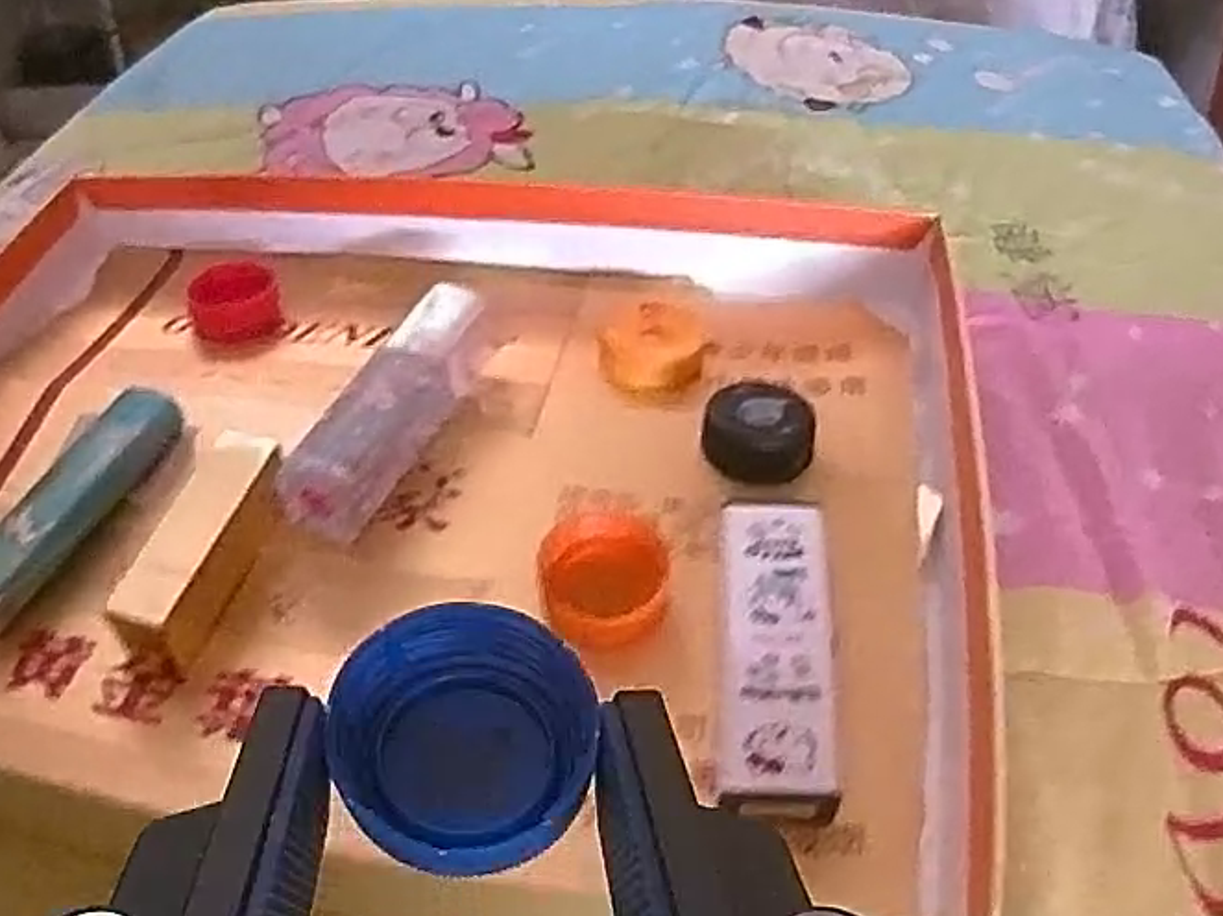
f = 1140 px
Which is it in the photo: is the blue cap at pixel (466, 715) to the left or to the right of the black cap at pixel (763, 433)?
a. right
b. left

b. left

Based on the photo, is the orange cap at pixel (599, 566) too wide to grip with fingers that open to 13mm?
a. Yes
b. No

a. Yes

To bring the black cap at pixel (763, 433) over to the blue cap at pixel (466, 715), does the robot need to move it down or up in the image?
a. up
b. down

b. down

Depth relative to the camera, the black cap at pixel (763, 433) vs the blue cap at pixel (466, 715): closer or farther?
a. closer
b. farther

b. farther

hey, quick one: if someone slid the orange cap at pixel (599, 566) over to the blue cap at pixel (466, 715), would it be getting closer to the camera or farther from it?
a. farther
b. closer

b. closer

